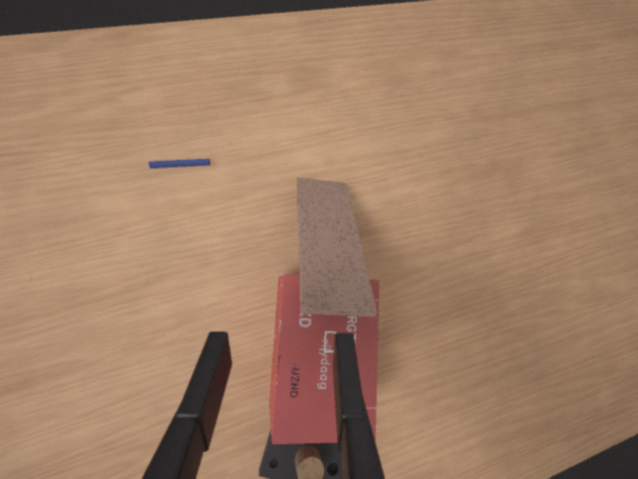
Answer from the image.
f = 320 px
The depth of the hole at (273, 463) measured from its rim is 0.4 centimetres.
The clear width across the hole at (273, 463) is 0.7 centimetres.
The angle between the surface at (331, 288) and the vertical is 52°.
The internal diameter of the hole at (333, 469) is 1.0 centimetres.
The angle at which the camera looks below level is 76°.
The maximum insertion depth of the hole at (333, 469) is 0.8 centimetres.
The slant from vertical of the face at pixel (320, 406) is 90°.
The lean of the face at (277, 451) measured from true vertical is 90°.
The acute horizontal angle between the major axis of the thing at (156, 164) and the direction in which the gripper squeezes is 8°.
